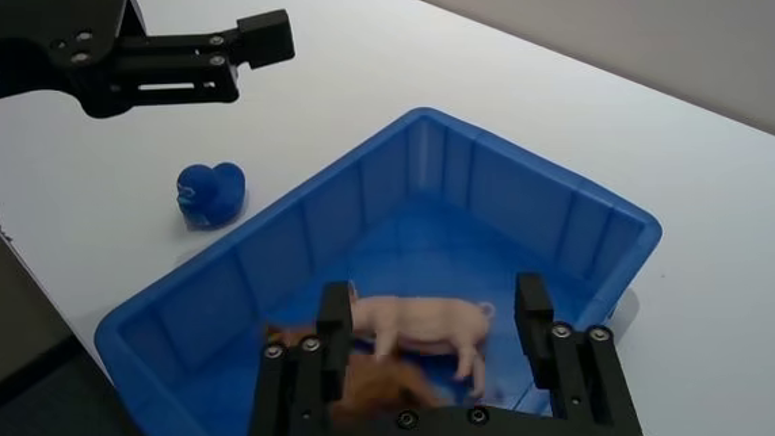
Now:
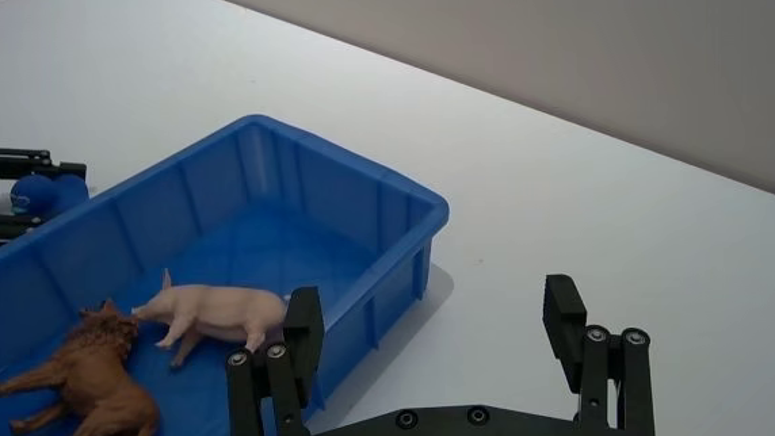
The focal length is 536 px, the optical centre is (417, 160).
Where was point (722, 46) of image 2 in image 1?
out of view
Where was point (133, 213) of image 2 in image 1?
[315, 212]
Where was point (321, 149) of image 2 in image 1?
[504, 151]
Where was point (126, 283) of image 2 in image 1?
[301, 281]
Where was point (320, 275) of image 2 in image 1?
[496, 284]
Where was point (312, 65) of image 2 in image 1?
[444, 45]
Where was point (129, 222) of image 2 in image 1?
[311, 222]
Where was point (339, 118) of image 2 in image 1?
[483, 106]
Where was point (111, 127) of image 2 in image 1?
[253, 108]
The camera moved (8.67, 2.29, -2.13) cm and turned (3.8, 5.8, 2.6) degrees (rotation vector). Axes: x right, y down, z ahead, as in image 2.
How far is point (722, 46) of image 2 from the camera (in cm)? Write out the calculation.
Match in image 1: out of view, so can't triangulate
Depth by eye ≈ 43.1 cm
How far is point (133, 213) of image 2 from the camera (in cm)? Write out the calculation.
Match in image 1: (315, 212)
Lens distortion: small
Without the rotation = (315, 212) rotated by (-3.8, -5.8, -2.6) degrees = (260, 256)
Disparity in x = 260 - 133 = 127 px
Pixels from centre = 260 - 417 = -157 px
Depth = (focal length × move right - pixels from centre × move ahead) / disparity = (536 × 8.67 - (-157) × (-2.13)) / 127 = (4647.12 - 334.41) / 127 = 4312.71 / 127 = 34.0 cm
